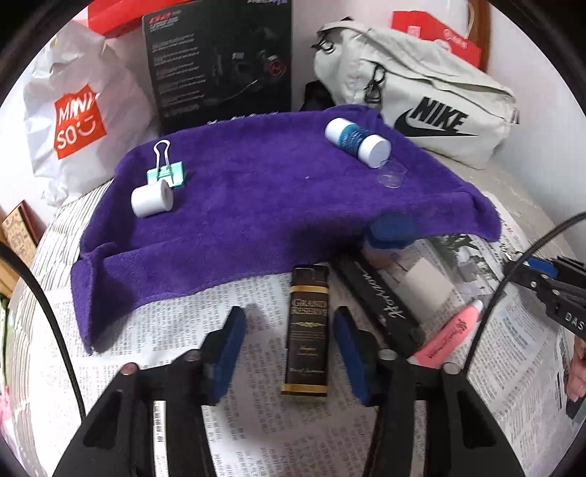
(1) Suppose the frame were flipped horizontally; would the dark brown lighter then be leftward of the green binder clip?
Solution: yes
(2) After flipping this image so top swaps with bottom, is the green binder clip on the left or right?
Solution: left
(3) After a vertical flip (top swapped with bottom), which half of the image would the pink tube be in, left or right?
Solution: right
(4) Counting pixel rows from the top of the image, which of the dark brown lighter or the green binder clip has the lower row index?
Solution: the green binder clip
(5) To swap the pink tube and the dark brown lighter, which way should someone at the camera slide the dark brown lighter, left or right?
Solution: right
